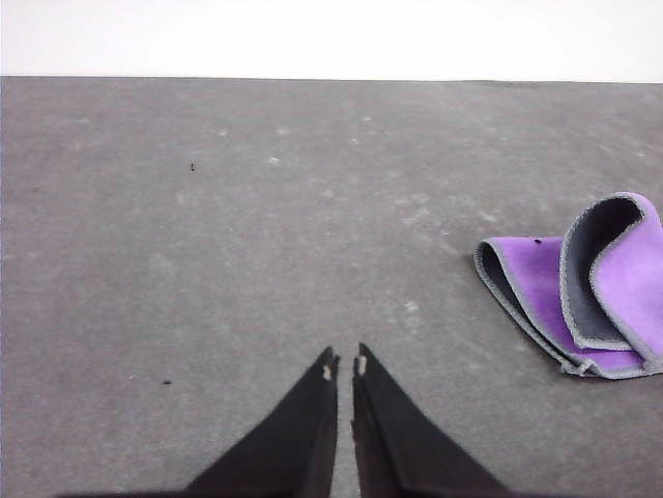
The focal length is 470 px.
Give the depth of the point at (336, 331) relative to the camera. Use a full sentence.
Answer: Seen from the camera, the point at (336, 331) lies at a depth of 28.7 centimetres.
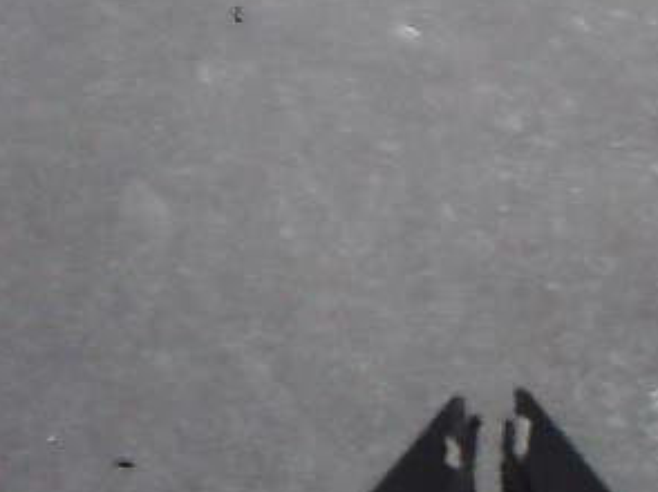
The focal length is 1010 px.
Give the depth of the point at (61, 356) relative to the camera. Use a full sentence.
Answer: Seen from the camera, the point at (61, 356) lies at a depth of 28.2 centimetres.
